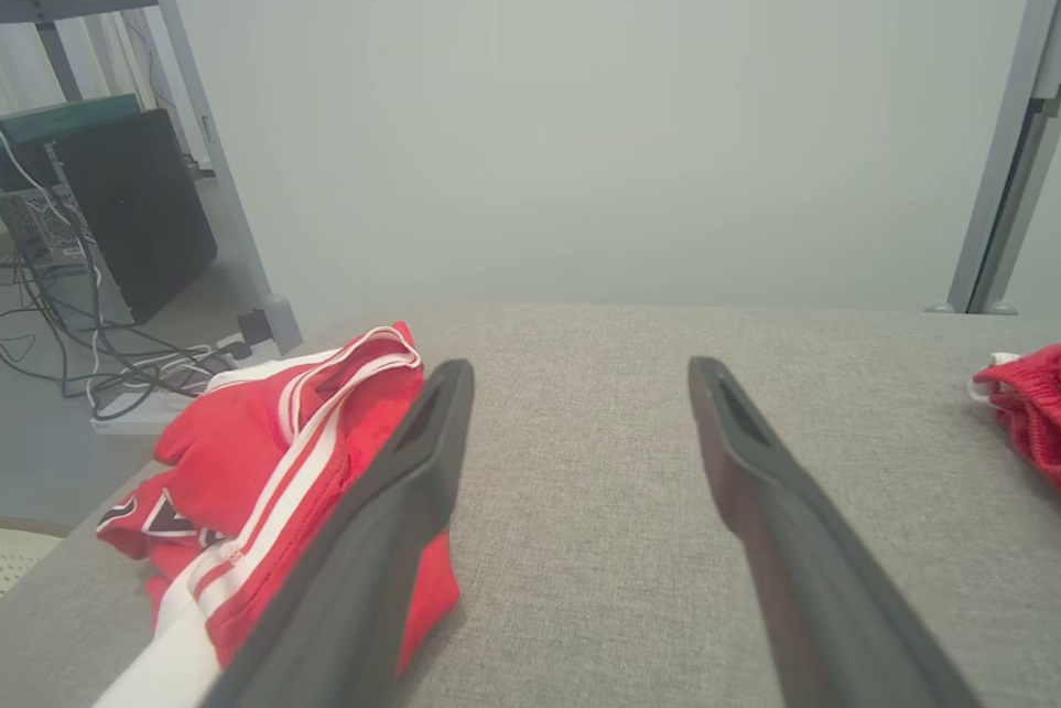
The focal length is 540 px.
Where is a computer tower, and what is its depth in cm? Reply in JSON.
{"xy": [108, 165], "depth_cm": 116.8}
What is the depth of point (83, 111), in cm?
107.3
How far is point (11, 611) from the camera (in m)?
0.231
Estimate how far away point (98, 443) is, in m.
0.907
